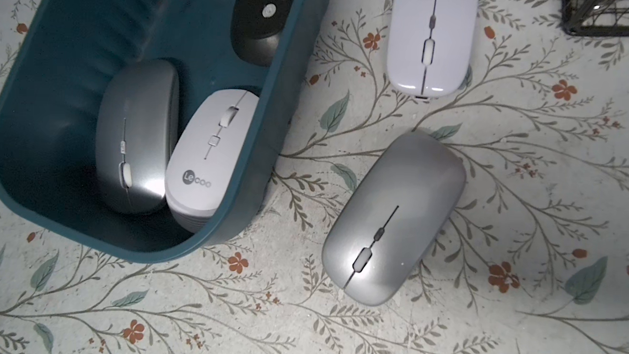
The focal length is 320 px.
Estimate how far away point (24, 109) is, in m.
0.197
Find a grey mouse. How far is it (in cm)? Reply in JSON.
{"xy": [403, 202], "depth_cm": 19.7}
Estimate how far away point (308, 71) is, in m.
0.246
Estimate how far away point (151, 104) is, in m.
0.227
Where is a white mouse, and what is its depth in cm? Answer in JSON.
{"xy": [434, 5], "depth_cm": 21.5}
